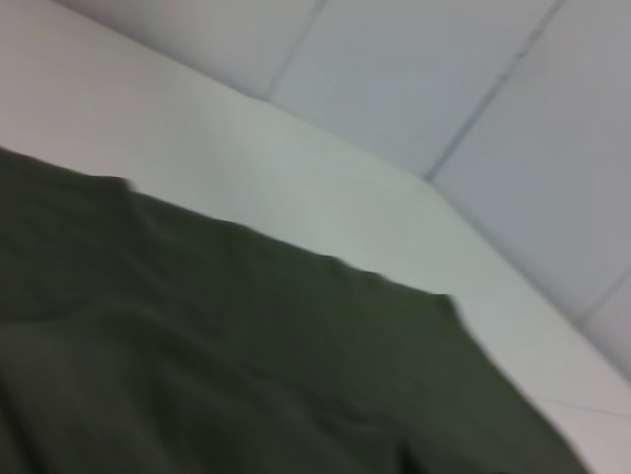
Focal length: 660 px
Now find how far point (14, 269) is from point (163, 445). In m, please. Approximately 0.127m.
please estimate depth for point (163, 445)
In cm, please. Approximately 31.2cm.
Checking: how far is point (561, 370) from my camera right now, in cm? Approximately 77.9cm.
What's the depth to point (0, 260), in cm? Approximately 35.3cm.
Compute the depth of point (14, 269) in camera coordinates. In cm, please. Approximately 35.3cm.
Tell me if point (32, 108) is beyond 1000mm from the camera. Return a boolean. False
